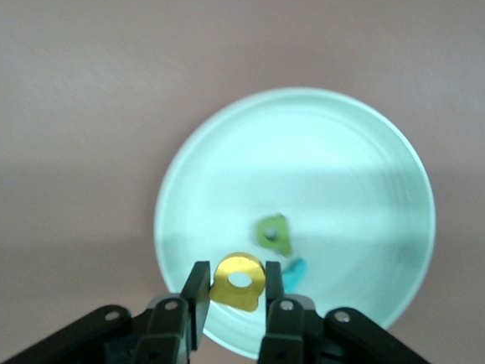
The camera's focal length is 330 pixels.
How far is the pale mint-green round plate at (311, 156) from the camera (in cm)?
23.7
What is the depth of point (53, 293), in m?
0.247
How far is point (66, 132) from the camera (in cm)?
23.6
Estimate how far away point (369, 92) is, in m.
0.249
